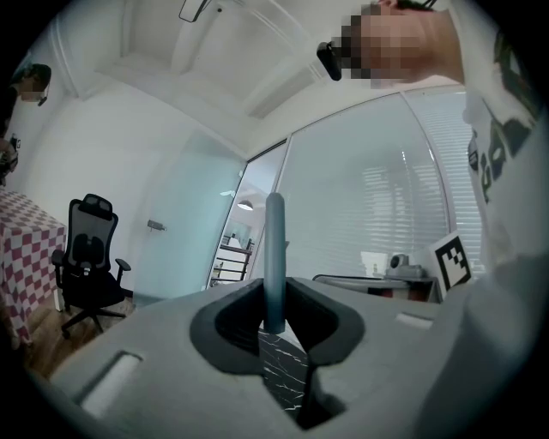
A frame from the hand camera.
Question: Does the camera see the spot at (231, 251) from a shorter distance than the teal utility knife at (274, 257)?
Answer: nope

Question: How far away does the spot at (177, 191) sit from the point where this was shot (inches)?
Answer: 53.3 inches

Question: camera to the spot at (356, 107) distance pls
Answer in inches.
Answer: 30.3 inches

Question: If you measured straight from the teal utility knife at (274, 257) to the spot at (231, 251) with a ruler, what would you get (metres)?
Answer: 2.283 metres

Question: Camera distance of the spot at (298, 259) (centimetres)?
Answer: 74.4 centimetres

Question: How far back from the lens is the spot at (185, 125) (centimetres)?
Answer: 135.4 centimetres

